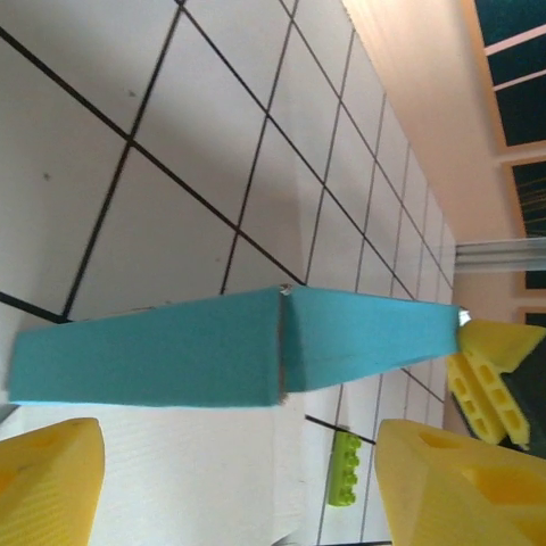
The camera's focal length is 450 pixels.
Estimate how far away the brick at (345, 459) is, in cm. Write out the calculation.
Real size: about 6.3 cm
Edges: (340, 506), (348, 433)
Size in pixels = sqrt((348 - 340)^2 + (506 - 433)^2) = 73 px
Distance from the camera = focal length * real size / size in pixels = 450 * 6.3 / 73 = 38.8 cm
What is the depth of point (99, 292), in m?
0.218
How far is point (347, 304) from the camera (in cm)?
13.9
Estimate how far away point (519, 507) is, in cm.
5.8
